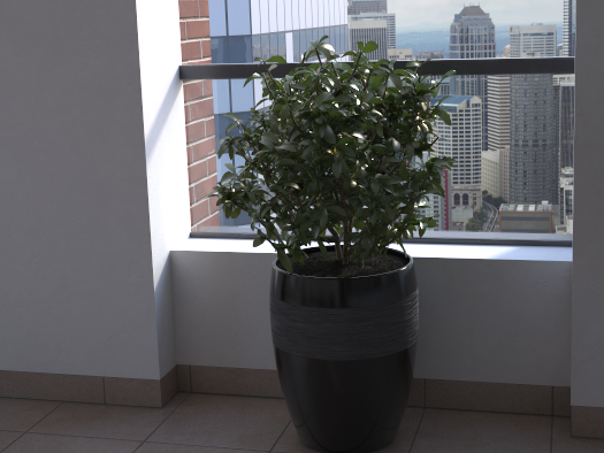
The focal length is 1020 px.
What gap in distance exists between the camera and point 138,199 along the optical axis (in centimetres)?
324

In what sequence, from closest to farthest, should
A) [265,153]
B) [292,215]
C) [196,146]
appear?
[265,153] → [292,215] → [196,146]

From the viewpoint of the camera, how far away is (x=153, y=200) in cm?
327

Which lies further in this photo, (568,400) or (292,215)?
(568,400)

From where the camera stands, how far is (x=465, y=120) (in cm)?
327

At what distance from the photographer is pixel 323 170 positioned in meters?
2.85

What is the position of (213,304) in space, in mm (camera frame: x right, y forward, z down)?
(-295, 3414, 258)

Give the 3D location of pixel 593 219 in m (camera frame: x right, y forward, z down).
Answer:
(0.83, 2.89, -0.02)

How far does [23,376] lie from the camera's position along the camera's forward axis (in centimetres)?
348

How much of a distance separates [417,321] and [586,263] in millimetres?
511

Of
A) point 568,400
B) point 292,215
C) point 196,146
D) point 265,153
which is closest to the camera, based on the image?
point 265,153

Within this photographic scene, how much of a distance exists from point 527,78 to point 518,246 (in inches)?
21.2

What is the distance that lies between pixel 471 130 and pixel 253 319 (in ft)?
3.09

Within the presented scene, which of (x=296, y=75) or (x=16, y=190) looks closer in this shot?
(x=296, y=75)

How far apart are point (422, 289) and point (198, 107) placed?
99 cm

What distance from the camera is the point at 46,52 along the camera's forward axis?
3.21 metres

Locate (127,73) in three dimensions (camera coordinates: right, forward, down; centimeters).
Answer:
(-54, 315, -48)

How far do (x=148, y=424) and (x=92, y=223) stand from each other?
0.67 m

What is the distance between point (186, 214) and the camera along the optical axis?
3.55m

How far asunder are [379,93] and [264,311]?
0.92 m

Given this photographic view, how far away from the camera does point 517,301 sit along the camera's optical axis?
3152 millimetres

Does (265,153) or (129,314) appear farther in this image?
(129,314)

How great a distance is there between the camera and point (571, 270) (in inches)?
122
